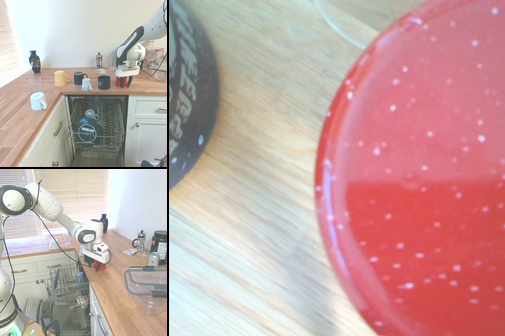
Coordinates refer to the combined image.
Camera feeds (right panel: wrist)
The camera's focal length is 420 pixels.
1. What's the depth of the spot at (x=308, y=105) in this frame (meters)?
Roughly 0.163 m.
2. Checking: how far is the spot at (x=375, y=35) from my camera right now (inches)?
The camera is 6.4 in from the spot at (x=375, y=35).
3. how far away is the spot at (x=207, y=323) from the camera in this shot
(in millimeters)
It's roughly 160 mm from the lens.
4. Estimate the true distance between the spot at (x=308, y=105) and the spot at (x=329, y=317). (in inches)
approx 3.2 in
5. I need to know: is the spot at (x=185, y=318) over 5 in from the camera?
Yep
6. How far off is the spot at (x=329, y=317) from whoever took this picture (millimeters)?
I'd say 156 mm.
